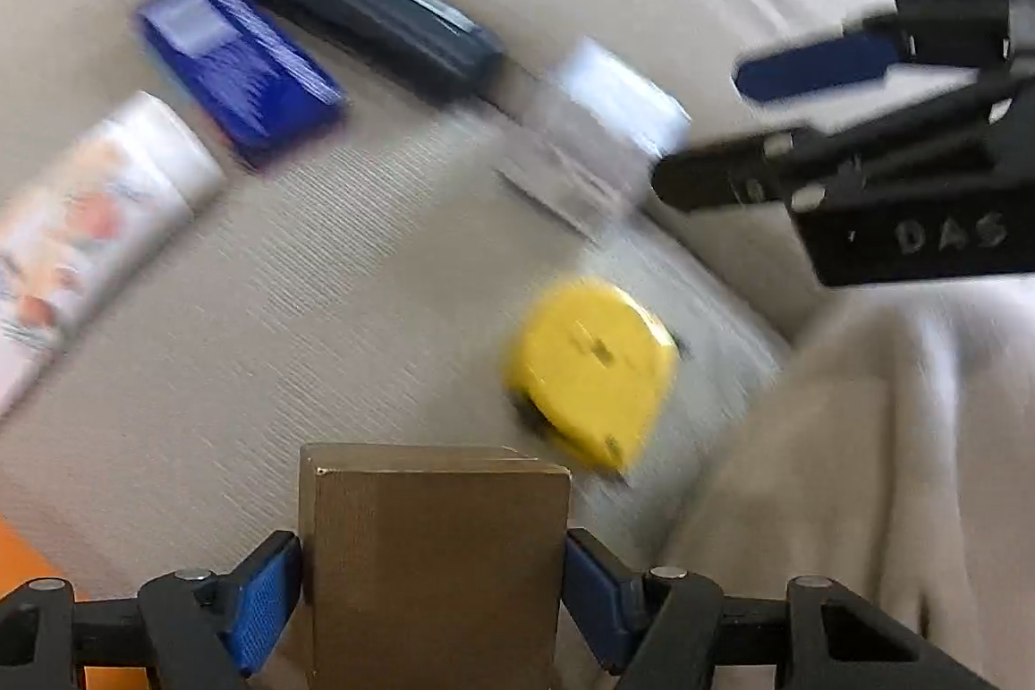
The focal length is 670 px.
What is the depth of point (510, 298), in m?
0.222
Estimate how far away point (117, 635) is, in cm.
8.4
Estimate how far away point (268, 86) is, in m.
0.215
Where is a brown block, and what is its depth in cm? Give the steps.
Pixel: (434, 586)
Edge pixels: (304, 580), (560, 580)
Size in pixels = 560 − 304 = 256 px
Actual size ≈ 5.2 cm
Distance = focal length × actual size ÷ size in pixels = 670 × 5.2 ÷ 256 = 13.6 cm
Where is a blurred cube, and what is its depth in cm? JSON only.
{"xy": [599, 139], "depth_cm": 19.8}
